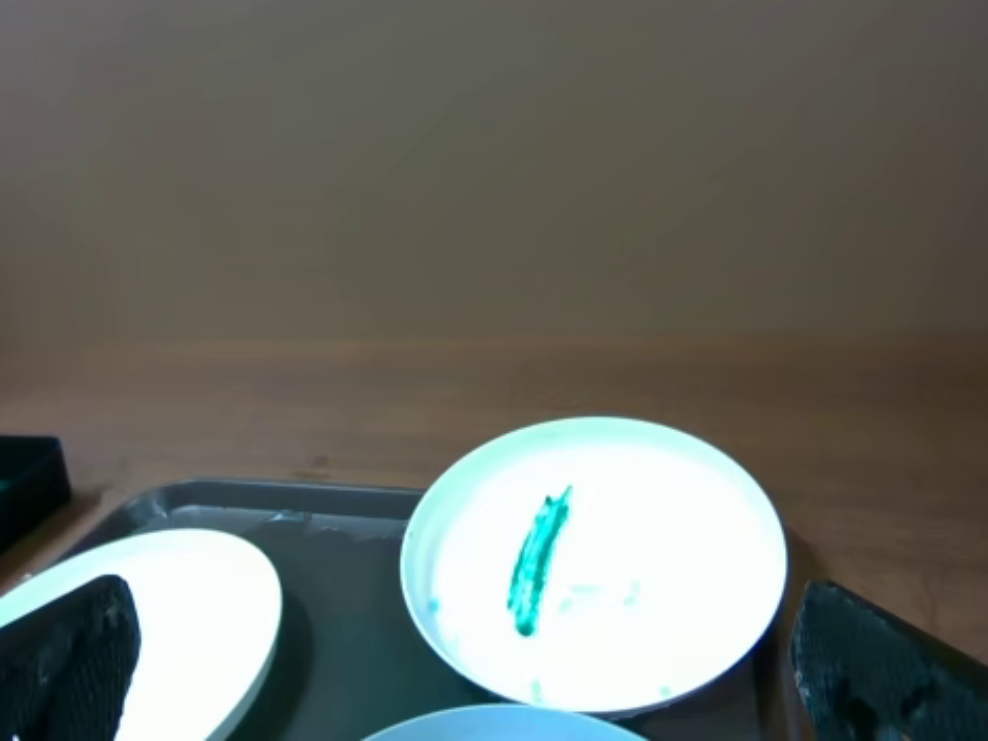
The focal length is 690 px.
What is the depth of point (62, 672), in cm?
7.8
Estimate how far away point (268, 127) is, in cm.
63.2
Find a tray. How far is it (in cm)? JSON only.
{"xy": [357, 678], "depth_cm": 31.5}
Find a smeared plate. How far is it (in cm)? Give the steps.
Location: (666, 571)
Opposite edges: (405, 537), (783, 591)
Size in the image = sqrt((783 - 405)**2 + (591 - 537)**2) = 382 px
Physical size ~ 17.9 cm
Depth = focal length * physical size / size in the image = 690 * 17.9 / 382 = 32.3 cm
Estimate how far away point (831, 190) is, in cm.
51.8
